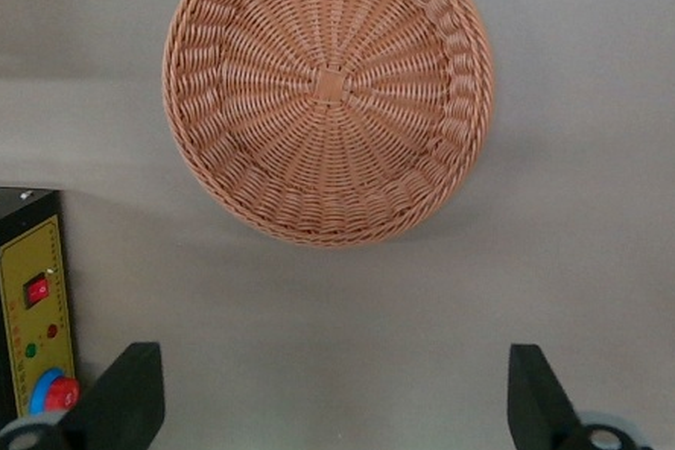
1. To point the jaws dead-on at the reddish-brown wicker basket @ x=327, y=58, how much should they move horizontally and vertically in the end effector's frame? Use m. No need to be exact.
0.04 m left, 0.09 m up
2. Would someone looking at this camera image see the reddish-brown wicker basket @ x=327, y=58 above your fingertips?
yes
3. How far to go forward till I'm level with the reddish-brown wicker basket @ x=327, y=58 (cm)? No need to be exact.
41 cm
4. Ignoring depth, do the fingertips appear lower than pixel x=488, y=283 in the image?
yes
